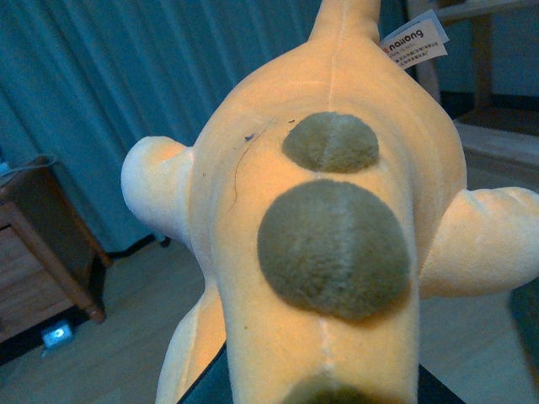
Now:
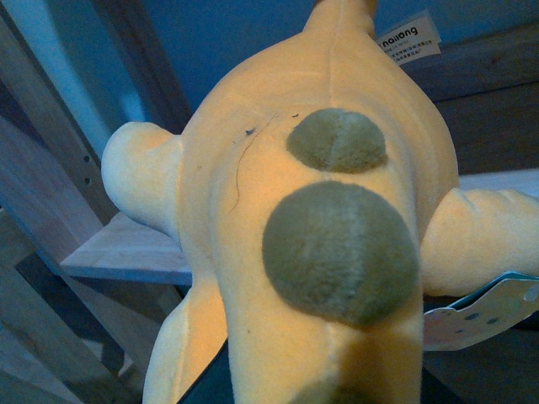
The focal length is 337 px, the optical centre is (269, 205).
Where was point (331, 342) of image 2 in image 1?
[325, 336]
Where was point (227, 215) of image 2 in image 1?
[225, 214]
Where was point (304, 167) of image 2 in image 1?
[299, 168]
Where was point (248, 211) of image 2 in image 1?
[245, 209]
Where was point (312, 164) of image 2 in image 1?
[307, 165]
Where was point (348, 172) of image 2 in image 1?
[341, 172]
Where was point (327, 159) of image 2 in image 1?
[320, 159]
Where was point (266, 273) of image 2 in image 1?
[263, 270]
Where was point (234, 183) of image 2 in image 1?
[232, 181]
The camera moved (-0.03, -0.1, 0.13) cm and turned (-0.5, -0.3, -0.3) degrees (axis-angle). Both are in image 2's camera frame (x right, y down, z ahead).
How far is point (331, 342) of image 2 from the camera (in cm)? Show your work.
Match in image 1: (325, 336)
Lens distortion: small
Without the rotation = (325, 336) rotated by (0.5, 0.3, 0.3) degrees = (326, 333)
Parallax in y = 333 - 342 = -9 px, too small to triangulate
Estimated depth ≈ 5.6 cm
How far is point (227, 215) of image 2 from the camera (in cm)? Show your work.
Match in image 1: (225, 214)
Lens distortion: small
Without the rotation = (225, 214) rotated by (0.5, 0.3, 0.3) degrees = (227, 211)
Parallax in y = 211 - 215 = -4 px, too small to triangulate
Estimated depth ≈ 7.0 cm
